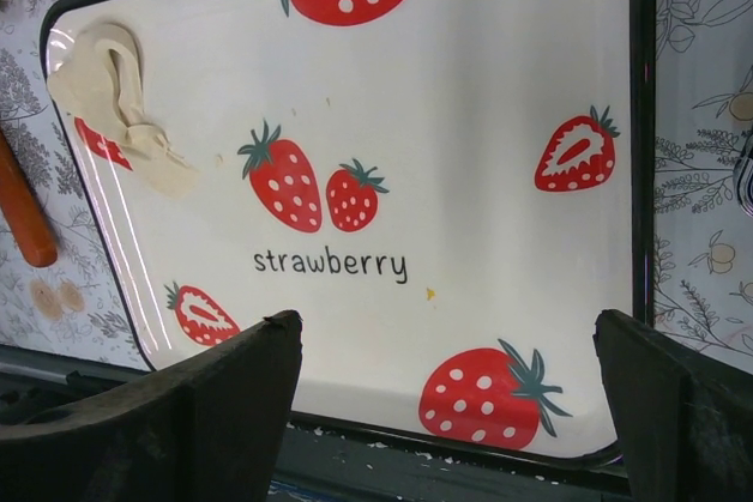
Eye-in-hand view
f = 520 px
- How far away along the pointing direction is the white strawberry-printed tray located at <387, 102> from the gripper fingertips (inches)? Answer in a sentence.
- The gripper's remaining advance to be level with the white strawberry-printed tray located at <387, 102> is 5.4 in.
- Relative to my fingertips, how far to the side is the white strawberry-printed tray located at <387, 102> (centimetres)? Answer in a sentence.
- Relative to the jaws, the side-to-side position of the white strawberry-printed tray located at <387, 102> is 3.0 cm left.
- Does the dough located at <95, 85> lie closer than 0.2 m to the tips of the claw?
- no
